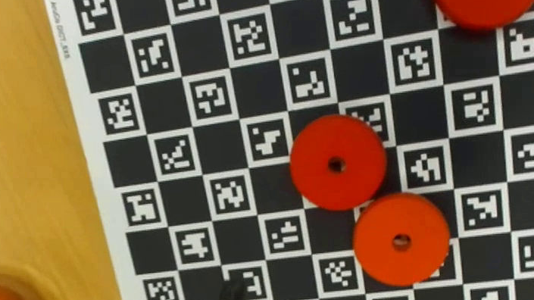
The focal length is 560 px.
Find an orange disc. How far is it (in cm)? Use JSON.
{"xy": [401, 236], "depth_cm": 22.2}
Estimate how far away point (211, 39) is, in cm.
21.5
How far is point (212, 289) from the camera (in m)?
0.24
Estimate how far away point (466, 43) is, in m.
0.20
